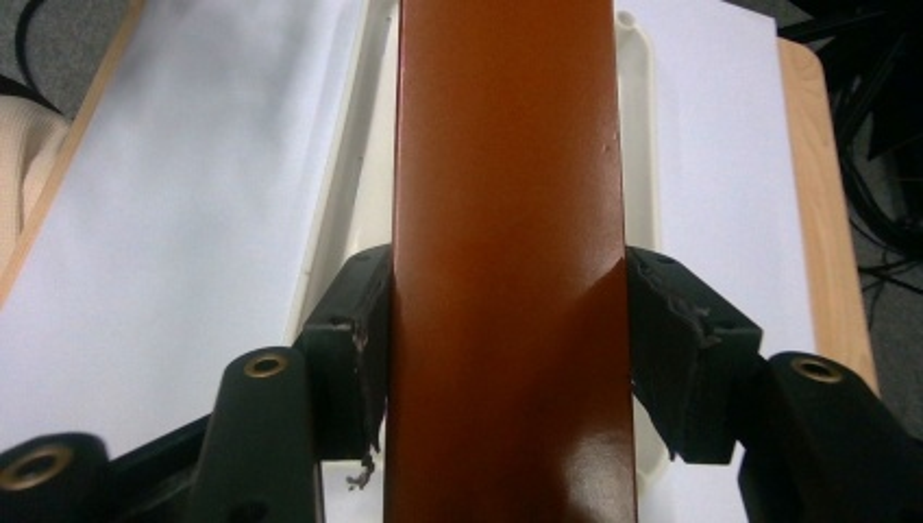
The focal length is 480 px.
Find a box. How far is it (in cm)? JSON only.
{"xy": [506, 271], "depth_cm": 8.5}
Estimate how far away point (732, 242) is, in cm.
35.5
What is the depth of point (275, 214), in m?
0.28
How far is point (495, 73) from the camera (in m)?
0.09
